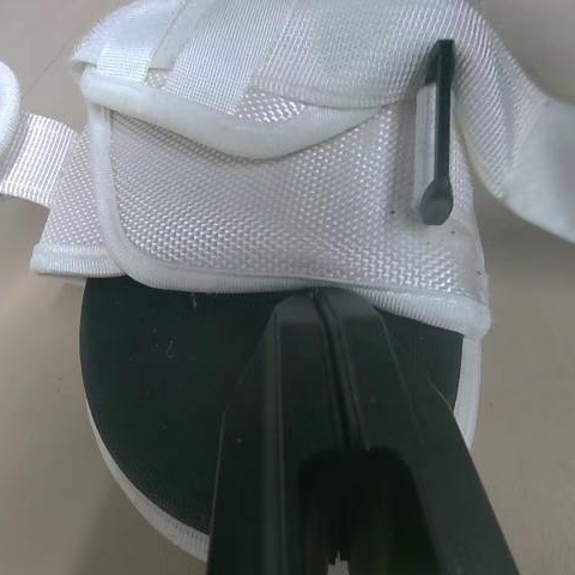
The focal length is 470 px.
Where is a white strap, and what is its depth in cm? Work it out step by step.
Position in the image: (29, 170)
Endpoints: (15, 195), (46, 117)
Size in the image = sqrt((46 - 15)^2 + (195 - 117)^2) = 84 px
Real size ≈ 2.4 cm
Distance from the camera = focal length * real size / size in the image = 470 * 2.4 / 84 = 13.4 cm
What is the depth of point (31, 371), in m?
0.135
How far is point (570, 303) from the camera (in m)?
0.102
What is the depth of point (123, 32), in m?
0.118
